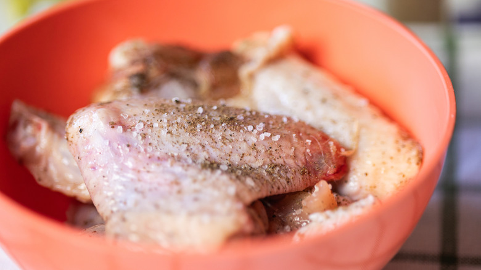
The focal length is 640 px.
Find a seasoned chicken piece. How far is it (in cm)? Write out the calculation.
Location: (192, 167)
Opposite edges: (81, 167), (345, 165)
Size in the image = √((345 - 81)² + (167 - 165)²) = 264 px
Actual size ≈ 9.3 cm
Depth = focal length × actual size / size in the image = 640 × 9.3 / 264 = 22.5 cm
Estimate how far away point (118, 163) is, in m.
0.223
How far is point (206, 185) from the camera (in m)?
0.214
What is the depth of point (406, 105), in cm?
28.1
